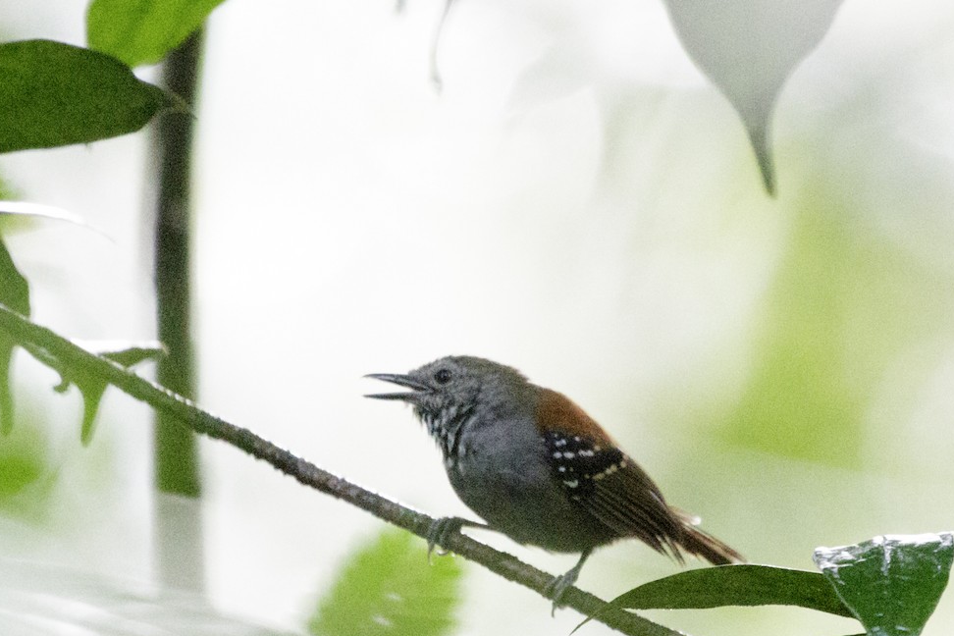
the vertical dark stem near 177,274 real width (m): 0.012
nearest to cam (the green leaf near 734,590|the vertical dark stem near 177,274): green leaf
